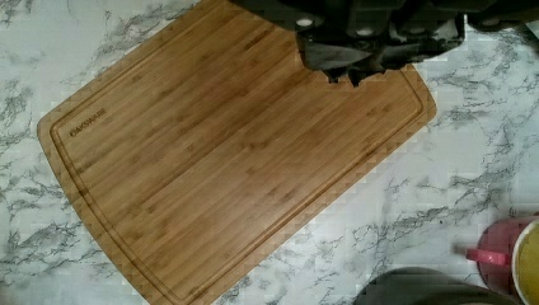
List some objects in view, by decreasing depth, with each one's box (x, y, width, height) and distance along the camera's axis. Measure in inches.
- wooden cutting board: [38, 0, 397, 304]; 18.3 in
- pink mug: [467, 212, 72, 92]; 15.6 in

